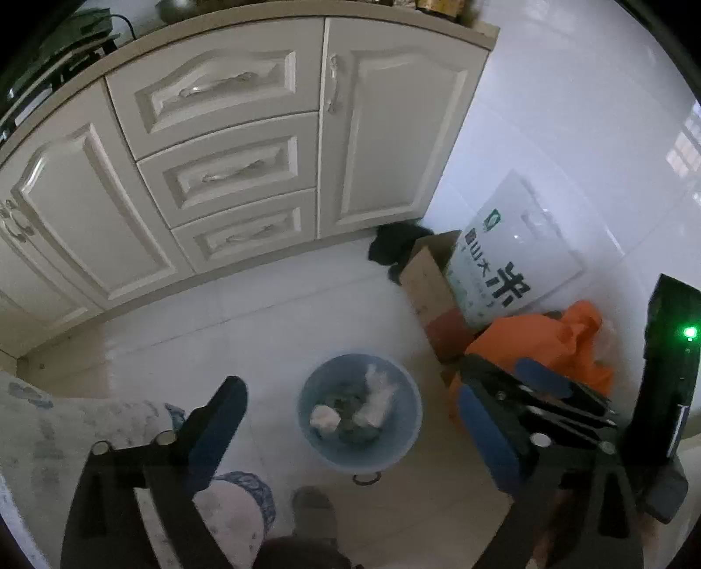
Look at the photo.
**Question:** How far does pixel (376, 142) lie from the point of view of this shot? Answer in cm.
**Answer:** ~60.0 cm

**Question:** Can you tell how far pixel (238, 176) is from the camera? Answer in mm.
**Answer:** ~543 mm

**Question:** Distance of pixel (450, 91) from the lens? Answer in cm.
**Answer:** ~49.3 cm

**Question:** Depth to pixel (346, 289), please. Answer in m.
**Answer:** ~0.910 m

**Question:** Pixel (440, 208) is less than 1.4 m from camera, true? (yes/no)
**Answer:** yes

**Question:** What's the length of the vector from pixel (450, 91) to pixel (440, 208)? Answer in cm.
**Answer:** ~42.7 cm

